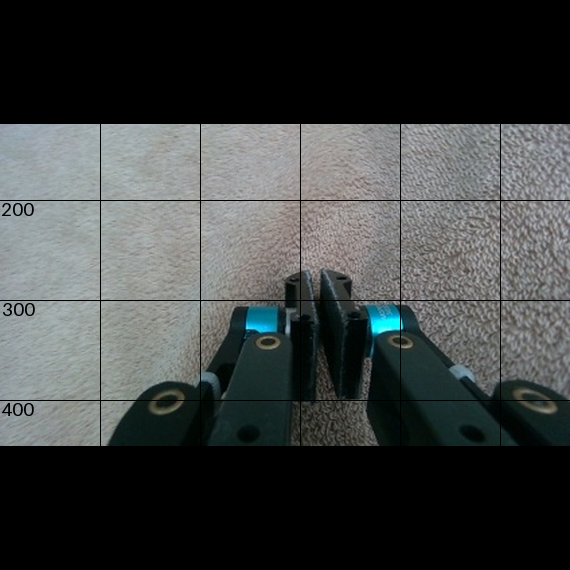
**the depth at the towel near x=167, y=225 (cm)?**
around 18.3 cm

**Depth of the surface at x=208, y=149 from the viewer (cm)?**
around 19.6 cm

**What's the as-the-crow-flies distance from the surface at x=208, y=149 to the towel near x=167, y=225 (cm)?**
around 5.9 cm

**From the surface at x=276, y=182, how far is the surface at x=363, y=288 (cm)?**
around 8.2 cm

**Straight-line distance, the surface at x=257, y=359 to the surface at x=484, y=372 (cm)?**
around 10.2 cm

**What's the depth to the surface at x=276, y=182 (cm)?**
around 17.3 cm

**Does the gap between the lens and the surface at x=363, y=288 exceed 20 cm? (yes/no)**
no

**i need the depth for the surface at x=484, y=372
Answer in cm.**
around 11.7 cm

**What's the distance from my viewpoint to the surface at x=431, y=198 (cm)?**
around 14.4 cm

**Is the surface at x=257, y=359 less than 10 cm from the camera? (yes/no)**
yes

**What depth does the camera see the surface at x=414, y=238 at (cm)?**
around 14.0 cm

